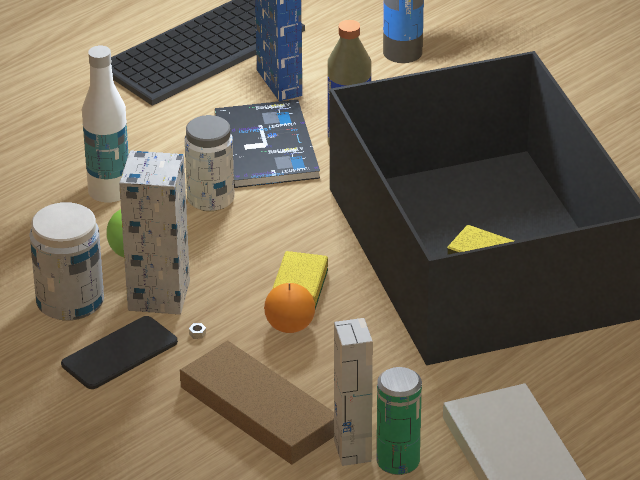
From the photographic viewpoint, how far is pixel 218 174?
11.106ft

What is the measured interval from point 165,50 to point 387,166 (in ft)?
1.486

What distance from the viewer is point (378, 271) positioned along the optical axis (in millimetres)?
3301

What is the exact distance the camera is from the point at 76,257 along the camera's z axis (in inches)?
124.97

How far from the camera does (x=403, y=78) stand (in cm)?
338.6

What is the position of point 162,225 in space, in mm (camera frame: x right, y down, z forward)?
(-201, -19, 3161)

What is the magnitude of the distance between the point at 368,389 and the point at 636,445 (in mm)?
353

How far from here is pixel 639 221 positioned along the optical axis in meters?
3.132

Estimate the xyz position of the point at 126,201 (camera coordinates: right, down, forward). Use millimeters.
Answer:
(-246, -49, 3145)

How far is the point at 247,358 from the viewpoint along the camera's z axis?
313.1 centimetres

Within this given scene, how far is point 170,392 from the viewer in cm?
312.6

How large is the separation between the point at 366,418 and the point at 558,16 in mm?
1060

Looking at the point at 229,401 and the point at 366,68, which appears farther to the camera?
the point at 366,68

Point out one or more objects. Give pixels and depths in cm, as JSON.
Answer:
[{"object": "bottle", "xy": [104, 129], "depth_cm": 337.0}, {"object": "phone", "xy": [119, 352], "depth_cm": 317.6}]

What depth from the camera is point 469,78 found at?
342.2 cm

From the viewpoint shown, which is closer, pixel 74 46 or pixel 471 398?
pixel 471 398

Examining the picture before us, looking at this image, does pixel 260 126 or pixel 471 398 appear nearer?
pixel 471 398

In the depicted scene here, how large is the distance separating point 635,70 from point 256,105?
57.5cm
